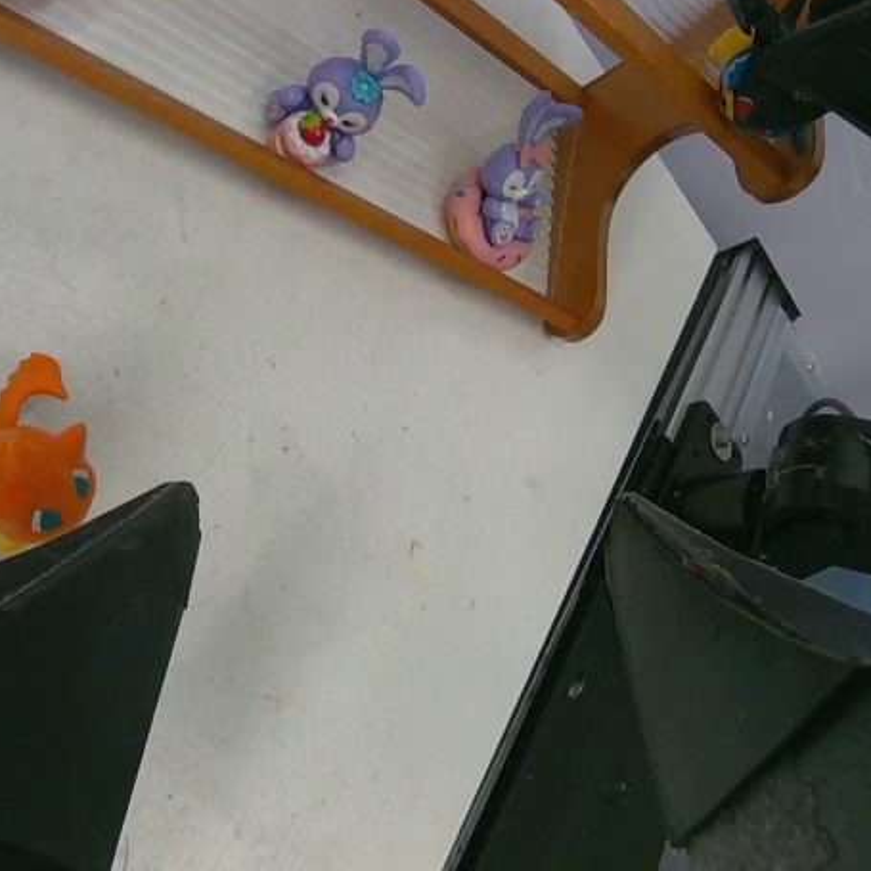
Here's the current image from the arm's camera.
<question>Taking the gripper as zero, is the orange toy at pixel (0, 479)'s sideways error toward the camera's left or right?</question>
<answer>left</answer>
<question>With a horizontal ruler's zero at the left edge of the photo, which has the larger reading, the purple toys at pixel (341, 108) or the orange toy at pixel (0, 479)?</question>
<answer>the purple toys</answer>
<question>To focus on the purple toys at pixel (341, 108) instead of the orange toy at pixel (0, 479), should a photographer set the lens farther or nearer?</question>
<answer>farther</answer>
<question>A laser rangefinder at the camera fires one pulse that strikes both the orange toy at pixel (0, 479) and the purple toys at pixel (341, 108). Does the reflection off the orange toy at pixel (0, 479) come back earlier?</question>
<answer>yes</answer>
